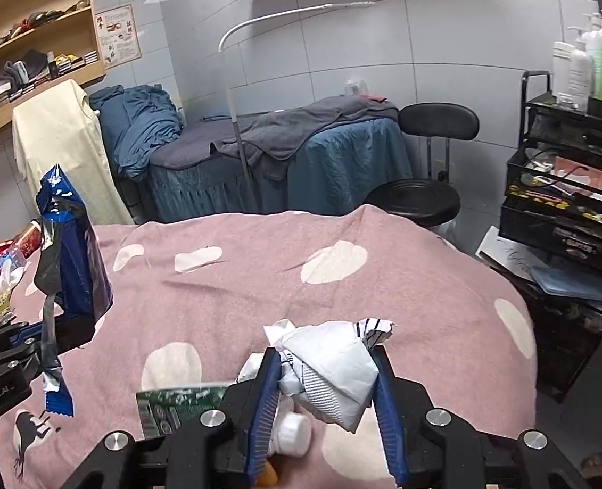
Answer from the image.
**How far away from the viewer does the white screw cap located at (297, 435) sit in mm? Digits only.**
171

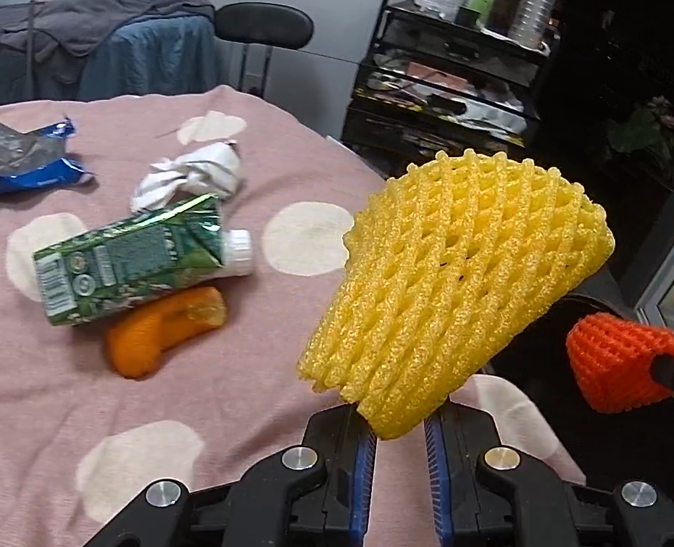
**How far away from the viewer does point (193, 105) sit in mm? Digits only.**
408

